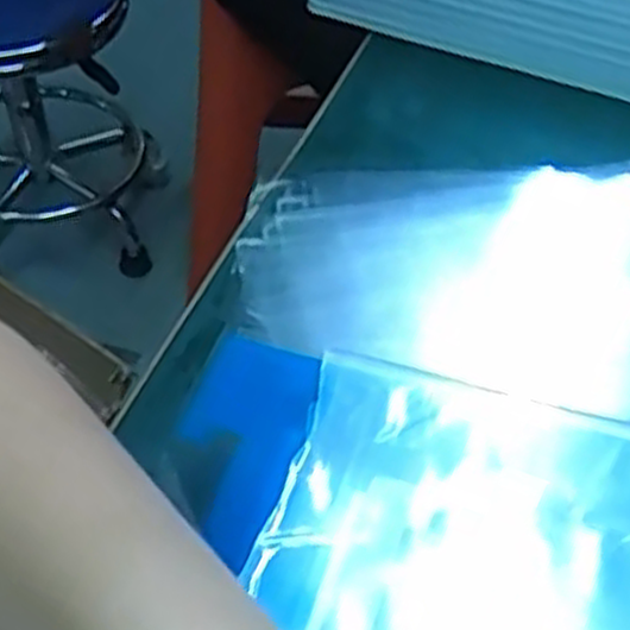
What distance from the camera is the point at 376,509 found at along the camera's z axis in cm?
29.0

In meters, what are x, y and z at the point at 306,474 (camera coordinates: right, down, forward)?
(-0.003, 0.051, 0.294)

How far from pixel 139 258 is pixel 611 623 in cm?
119.7

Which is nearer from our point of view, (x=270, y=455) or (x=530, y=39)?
(x=270, y=455)

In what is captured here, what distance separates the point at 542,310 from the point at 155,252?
41.35 inches

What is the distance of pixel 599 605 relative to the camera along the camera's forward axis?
26.5cm

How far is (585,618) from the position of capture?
0.861ft

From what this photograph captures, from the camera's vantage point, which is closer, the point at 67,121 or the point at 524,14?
the point at 524,14

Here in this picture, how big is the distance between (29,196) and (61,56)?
25.2 cm

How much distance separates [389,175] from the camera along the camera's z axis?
45.4 centimetres

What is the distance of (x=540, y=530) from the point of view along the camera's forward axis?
0.282 meters

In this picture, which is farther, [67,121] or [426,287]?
[67,121]

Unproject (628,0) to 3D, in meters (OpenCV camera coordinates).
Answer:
(0.156, -0.154, 0.479)

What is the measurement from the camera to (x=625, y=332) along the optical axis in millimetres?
395

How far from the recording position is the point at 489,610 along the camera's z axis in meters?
0.264

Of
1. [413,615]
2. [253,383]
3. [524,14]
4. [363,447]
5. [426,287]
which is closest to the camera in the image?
[413,615]

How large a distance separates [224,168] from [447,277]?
98.1cm

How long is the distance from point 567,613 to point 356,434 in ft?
0.289

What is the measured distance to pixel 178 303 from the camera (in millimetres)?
1404

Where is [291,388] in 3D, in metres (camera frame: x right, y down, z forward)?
(-0.008, 0.027, 0.343)

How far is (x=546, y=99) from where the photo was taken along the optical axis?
1.712ft

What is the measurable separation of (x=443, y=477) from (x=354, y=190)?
191 millimetres

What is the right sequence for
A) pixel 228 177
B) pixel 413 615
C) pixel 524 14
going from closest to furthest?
pixel 413 615
pixel 524 14
pixel 228 177
